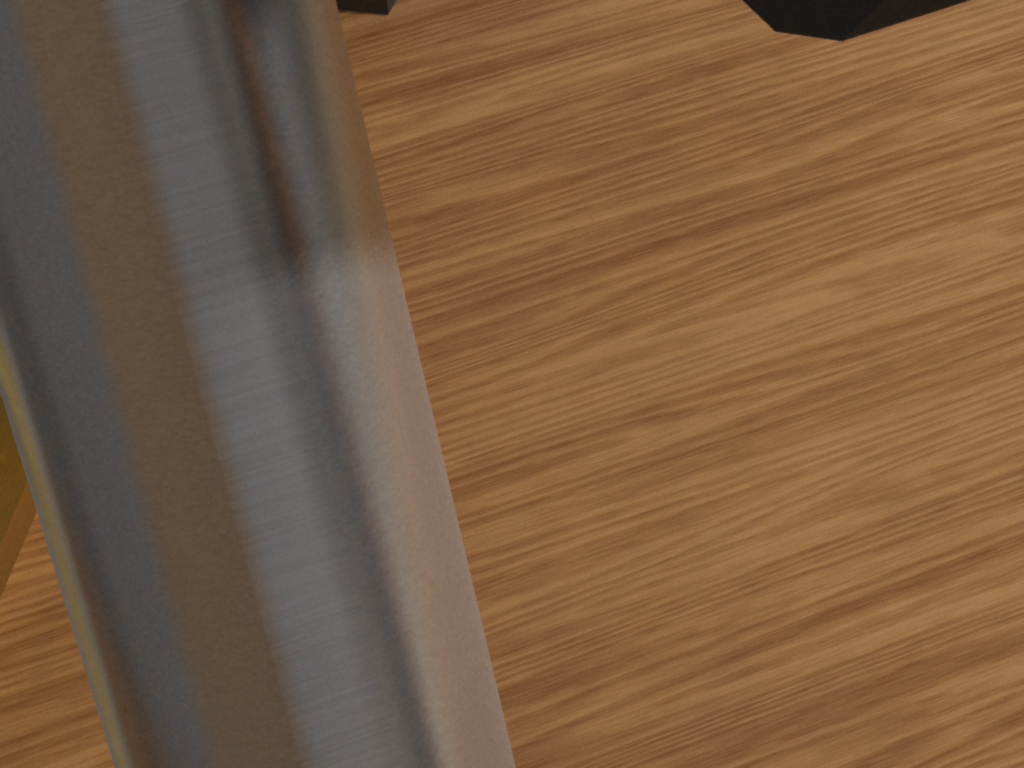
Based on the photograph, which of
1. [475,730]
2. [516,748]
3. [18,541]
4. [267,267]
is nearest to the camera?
[267,267]

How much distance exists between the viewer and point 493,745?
15.79 inches

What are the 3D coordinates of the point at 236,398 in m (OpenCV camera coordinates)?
(-0.040, 0.002, 0.355)

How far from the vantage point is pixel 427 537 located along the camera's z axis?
0.381 meters

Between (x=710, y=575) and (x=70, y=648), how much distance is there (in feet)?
0.618

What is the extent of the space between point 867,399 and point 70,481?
1.465 ft

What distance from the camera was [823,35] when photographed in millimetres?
329

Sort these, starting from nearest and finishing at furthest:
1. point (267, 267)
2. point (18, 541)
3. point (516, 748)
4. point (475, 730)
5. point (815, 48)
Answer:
point (267, 267) → point (475, 730) → point (516, 748) → point (18, 541) → point (815, 48)

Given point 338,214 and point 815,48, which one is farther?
point 815,48

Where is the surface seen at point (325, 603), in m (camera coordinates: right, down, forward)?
(-0.028, 0.033, 0.369)

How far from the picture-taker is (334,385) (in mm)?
362

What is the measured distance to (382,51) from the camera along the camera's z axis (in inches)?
37.05

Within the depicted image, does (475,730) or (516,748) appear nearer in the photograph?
(475,730)

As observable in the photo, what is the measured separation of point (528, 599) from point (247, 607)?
35.4cm

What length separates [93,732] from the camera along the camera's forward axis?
2.249 ft

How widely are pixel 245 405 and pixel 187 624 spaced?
3.7cm

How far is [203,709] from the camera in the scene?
0.374m

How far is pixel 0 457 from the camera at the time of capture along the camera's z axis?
2.472 feet

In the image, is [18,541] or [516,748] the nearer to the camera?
[516,748]

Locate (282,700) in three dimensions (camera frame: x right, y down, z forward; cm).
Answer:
(-3.5, 4.8, 37.2)

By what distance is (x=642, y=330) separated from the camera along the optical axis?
0.807 meters

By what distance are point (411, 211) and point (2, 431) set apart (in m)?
0.176

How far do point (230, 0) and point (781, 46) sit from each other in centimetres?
61.2
